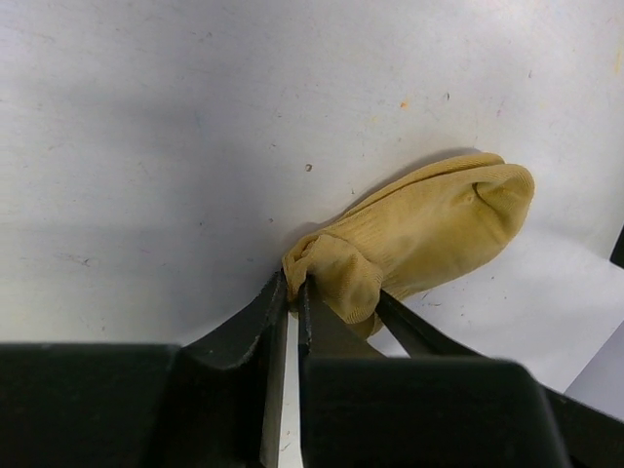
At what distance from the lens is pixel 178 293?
135 millimetres

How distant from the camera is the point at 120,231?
0.11 metres

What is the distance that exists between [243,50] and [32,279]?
88 mm

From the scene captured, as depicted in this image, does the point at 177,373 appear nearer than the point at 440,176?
Yes

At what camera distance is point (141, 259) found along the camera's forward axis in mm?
121

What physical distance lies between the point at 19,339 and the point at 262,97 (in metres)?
0.10

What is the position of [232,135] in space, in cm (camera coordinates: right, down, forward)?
(-2.4, -3.1, 11.5)

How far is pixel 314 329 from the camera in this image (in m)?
0.09

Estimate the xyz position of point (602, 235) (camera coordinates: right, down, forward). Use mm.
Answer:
(242, -1, 313)

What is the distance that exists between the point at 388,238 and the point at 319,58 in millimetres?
77

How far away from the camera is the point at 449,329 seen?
260 mm

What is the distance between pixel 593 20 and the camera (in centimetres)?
16.9

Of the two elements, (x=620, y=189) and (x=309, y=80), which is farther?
(x=620, y=189)

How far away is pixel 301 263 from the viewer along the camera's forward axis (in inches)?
5.54

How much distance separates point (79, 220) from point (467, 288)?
0.22m

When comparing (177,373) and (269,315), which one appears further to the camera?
(269,315)

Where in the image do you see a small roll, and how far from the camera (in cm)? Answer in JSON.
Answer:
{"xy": [336, 274], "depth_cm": 14.7}

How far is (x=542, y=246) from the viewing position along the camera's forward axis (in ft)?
0.87
